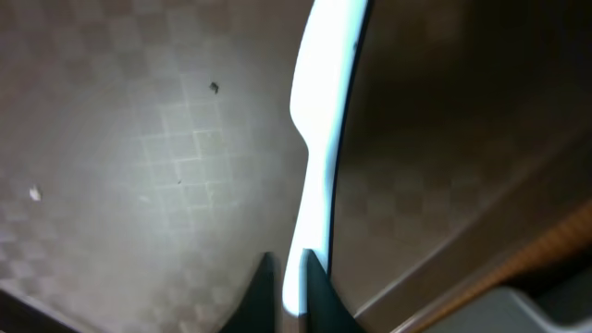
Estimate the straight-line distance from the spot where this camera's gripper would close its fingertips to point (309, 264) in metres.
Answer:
0.012

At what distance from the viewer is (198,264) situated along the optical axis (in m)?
0.161

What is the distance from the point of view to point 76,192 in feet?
0.492

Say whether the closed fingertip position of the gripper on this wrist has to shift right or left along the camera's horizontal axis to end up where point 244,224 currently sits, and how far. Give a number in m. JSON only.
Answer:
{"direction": "left", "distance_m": 0.024}

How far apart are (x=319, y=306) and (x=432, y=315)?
126 millimetres

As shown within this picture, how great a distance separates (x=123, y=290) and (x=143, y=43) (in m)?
0.137

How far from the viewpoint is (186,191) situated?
0.480ft

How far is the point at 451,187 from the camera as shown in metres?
0.137

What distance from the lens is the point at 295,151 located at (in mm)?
136

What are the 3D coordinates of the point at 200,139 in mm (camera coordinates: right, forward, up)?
(-42, 136, 12)

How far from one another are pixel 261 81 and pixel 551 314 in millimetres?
174

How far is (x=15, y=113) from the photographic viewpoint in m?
0.137

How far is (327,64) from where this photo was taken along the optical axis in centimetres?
12.1

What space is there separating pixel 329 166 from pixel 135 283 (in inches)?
5.11

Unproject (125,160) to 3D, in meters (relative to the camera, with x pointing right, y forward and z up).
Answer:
(-0.080, 0.142, 0.002)

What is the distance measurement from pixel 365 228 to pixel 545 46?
0.103 metres

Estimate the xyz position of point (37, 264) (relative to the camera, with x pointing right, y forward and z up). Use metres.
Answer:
(-0.145, 0.168, -0.056)

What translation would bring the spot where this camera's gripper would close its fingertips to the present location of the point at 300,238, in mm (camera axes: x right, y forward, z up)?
(4, 54, -1)

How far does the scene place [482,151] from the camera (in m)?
0.130

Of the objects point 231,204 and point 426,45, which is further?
point 231,204

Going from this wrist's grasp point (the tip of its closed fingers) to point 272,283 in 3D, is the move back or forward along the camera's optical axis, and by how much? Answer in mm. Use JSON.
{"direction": "back", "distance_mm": 19}

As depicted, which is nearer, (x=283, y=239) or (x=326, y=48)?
(x=326, y=48)

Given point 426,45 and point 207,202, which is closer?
point 426,45

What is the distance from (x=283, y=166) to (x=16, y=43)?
4.90 inches

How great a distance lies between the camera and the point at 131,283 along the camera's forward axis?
0.555 feet
